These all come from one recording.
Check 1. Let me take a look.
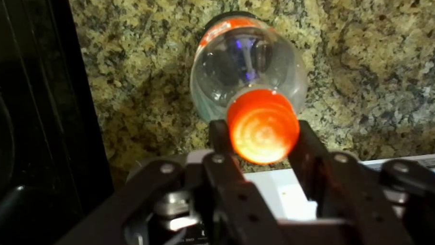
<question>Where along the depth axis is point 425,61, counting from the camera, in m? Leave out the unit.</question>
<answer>0.366</answer>
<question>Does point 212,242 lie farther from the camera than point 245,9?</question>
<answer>Nope.</answer>
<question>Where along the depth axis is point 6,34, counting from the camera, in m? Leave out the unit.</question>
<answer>0.286</answer>
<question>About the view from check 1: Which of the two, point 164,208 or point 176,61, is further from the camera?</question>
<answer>point 176,61</answer>
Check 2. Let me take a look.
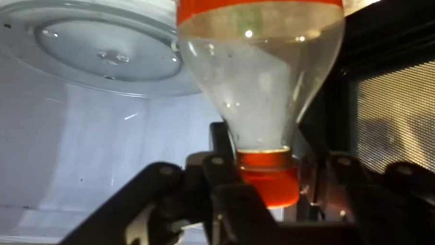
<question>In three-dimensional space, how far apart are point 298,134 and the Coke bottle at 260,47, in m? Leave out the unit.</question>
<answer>0.049</answer>
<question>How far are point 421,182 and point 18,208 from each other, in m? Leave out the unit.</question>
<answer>0.501</answer>
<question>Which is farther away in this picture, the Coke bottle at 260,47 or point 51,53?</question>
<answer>point 51,53</answer>
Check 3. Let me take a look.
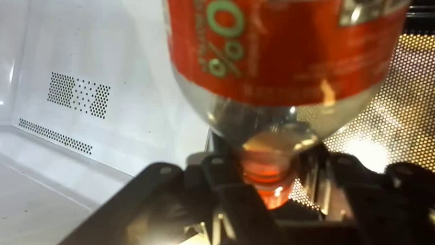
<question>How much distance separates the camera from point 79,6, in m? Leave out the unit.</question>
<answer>0.414</answer>
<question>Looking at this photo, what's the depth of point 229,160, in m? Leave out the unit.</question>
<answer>0.129</answer>
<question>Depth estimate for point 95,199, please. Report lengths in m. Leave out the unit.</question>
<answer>0.355</answer>
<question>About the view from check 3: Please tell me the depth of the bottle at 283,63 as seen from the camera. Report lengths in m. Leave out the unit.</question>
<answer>0.093</answer>
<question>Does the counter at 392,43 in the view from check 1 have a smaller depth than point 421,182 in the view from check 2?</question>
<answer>Nope.</answer>
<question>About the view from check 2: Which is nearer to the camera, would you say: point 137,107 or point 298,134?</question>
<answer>point 298,134</answer>
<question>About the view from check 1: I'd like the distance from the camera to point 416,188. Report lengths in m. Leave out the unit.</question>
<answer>0.115</answer>
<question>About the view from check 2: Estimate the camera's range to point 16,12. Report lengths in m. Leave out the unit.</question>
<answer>0.326</answer>
